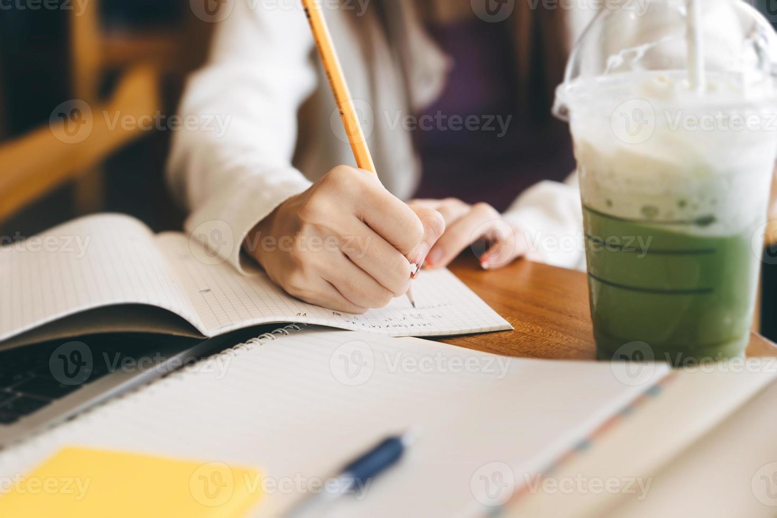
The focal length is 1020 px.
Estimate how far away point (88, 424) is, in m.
0.45
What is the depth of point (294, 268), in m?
0.55
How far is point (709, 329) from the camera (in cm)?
46.7
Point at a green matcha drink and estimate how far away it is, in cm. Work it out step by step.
Position in the image: (669, 288)
Edges: (588, 265), (751, 311)
Size in pixels = √((751 - 588)² + (311 - 265)²) = 169 px
Real size ≈ 7.8 cm
Depth = focal length × real size / size in pixels = 1020 × 7.8 / 169 = 47.1 cm
